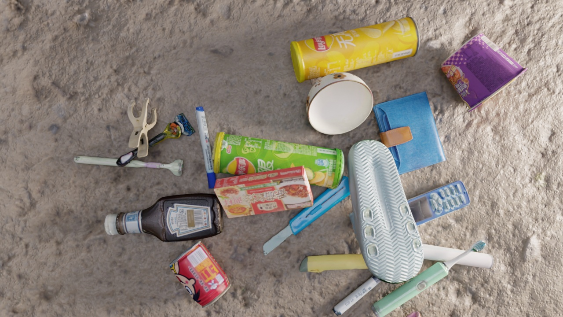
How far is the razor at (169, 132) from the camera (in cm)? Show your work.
Edges: (119, 166), (188, 120)
Physical span across the view: about 14.3 cm
Span in pixels = sqrt((188 - 119)^2 + (166 - 120)^2) = 83 px
Focal length: about 400 px
Depth = focal length * physical span / span in pixels = 400 * 14.3 / 83 = 68.9 cm
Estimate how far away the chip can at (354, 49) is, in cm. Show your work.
Edges: (292, 62), (419, 35)
Physical span across the view: about 22.5 cm
Span in pixels = sqrt((419 - 292)^2 + (62 - 35)^2) = 130 px
Depth = focal length * physical span / span in pixels = 400 * 22.5 / 130 = 69.2 cm
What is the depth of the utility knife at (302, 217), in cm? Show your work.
Edges: (263, 250), (348, 183)
Physical span across the view: about 19.2 cm
Span in pixels = sqrt((348 - 263)^2 + (250 - 183)^2) = 108 px
Depth = focal length * physical span / span in pixels = 400 * 19.2 / 108 = 71.1 cm
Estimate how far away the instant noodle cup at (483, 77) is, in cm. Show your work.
Edges: (469, 111), (526, 68)
Physical span across the view: about 12.2 cm
Span in pixels = sqrt((526 - 469)^2 + (111 - 68)^2) = 71 px
Depth = focal length * physical span / span in pixels = 400 * 12.2 / 71 = 68.7 cm
